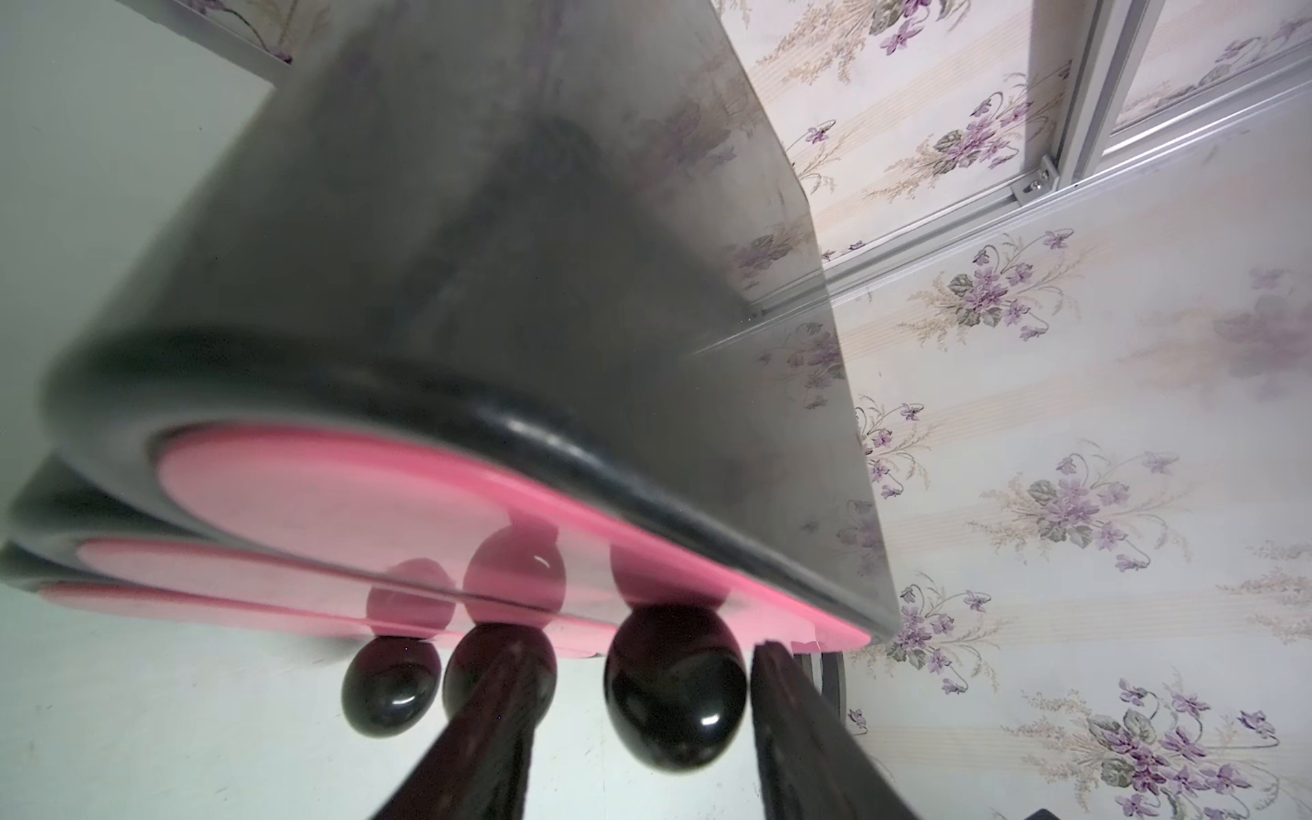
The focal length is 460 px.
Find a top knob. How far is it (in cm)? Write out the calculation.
Pixel: (675, 685)
Endpoints: (603, 688), (747, 688)
Apparent span = 747 - 603 = 144 px
Real span ≈ 2.9 cm
Distance = focal length · real span / apparent span = 460 · 2.9 / 144 = 9.3 cm
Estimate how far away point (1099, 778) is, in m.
0.457
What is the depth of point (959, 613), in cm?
53.2
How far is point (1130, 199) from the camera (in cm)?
48.0
